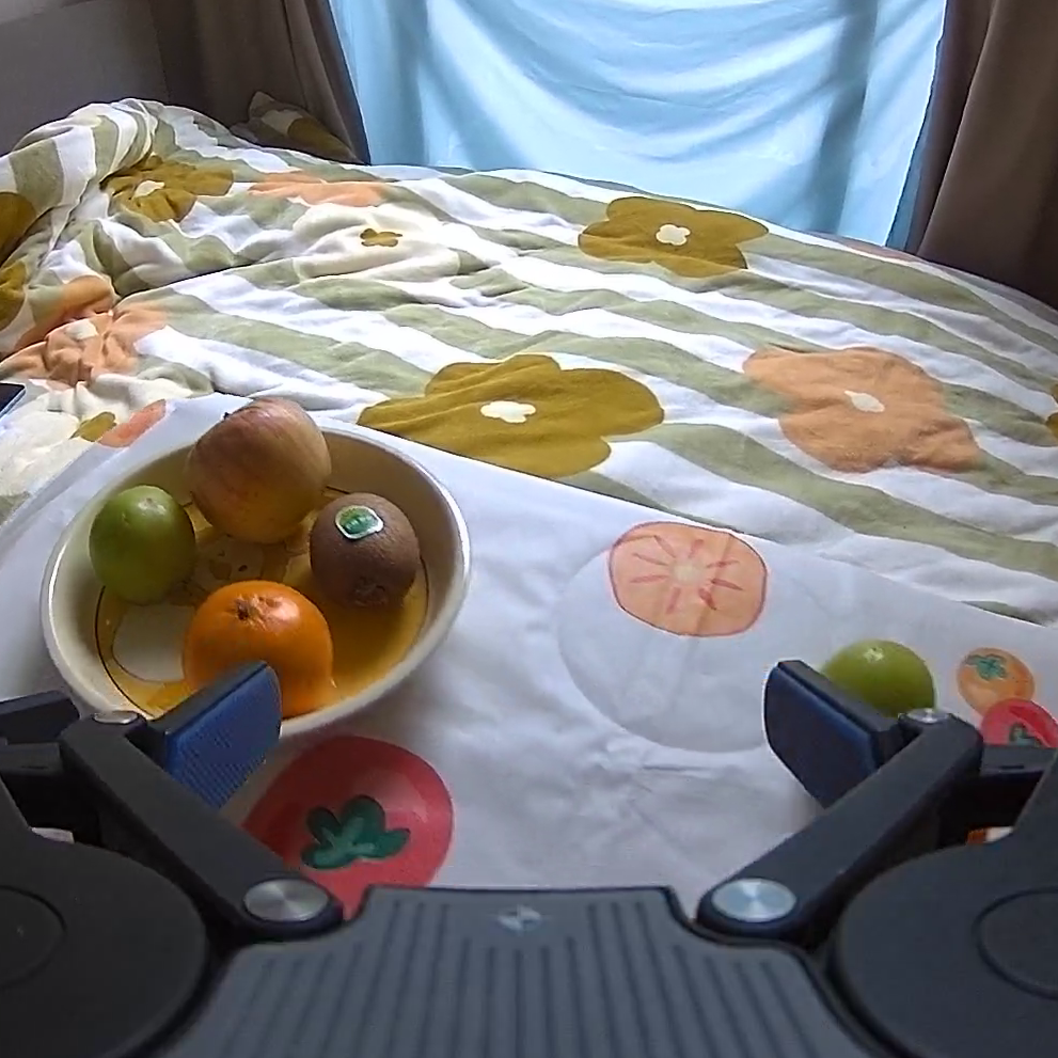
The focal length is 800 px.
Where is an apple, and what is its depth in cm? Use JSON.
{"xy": [261, 467], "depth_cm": 34.0}
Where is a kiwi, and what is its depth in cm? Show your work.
Location: (364, 552)
Edge pixels: (309, 556), (419, 548)
Span in the image = √((419 − 309)² + (556 − 548)²) = 110 px
Real span ≈ 4.9 cm
Depth = focal length × real span ÷ span in the image = 800 × 4.9 ÷ 110 = 35.6 cm
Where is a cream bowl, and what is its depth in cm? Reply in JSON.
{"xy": [447, 520], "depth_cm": 36.4}
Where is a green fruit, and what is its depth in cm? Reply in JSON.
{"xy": [140, 541], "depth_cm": 32.6}
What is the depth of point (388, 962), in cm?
5.0
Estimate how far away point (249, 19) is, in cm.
150.4
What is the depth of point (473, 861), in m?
0.268
